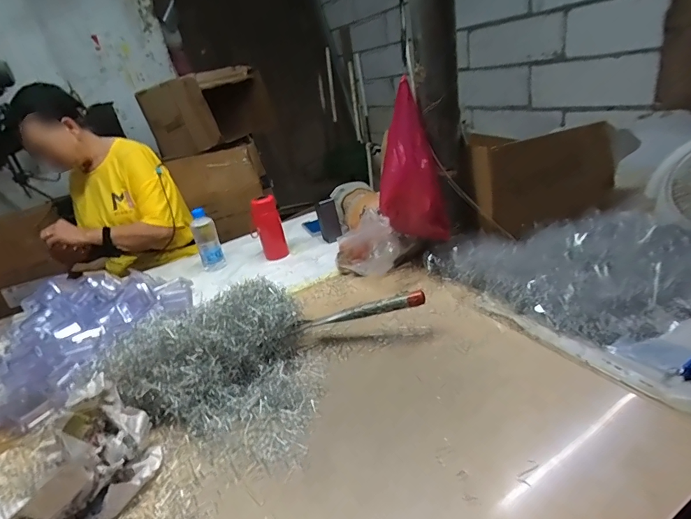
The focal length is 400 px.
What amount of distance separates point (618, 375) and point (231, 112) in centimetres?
217.3

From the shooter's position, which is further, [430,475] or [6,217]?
[6,217]

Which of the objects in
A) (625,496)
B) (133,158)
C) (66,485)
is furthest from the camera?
(133,158)

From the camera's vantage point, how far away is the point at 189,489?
0.518 m

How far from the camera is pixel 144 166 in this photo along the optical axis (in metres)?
1.244

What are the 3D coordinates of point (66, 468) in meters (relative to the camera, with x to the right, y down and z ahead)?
(-0.323, 0.242, 0.463)

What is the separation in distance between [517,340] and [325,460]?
369 millimetres

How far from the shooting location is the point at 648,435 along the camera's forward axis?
473mm

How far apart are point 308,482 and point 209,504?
124 mm

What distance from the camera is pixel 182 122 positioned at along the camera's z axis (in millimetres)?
1947

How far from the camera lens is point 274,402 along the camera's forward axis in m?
0.621

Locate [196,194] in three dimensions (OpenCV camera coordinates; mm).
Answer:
(-716, -311, 1928)

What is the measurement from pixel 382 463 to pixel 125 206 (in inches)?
44.77

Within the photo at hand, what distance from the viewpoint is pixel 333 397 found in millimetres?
620

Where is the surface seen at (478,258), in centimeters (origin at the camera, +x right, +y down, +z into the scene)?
(27.4, -0.2, 82.2)

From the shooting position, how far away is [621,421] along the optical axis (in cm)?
49.4

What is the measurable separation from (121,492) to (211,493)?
0.109 metres

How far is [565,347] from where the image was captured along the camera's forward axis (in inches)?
25.09

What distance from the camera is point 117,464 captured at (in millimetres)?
525

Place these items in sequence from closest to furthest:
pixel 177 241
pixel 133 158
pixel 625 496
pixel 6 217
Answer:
pixel 625 496 → pixel 133 158 → pixel 177 241 → pixel 6 217

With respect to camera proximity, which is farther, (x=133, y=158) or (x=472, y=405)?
(x=133, y=158)

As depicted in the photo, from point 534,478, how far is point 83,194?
144.4 centimetres

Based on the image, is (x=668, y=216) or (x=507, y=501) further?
(x=668, y=216)
